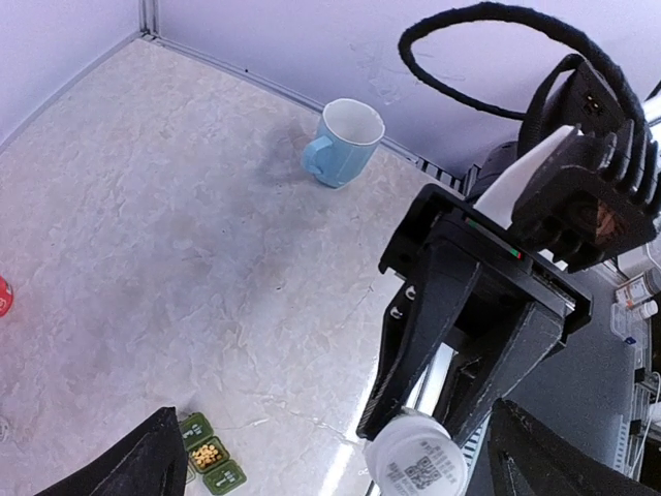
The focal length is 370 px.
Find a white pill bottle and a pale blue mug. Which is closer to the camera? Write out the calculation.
White pill bottle: at (414, 459), depth: about 8.6 cm
Pale blue mug: at (352, 128), depth: about 47.3 cm
Comparison: 8.6 < 47.3
Answer: white pill bottle
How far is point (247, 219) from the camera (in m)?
0.470
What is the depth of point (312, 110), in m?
0.635
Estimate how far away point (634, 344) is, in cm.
56.9
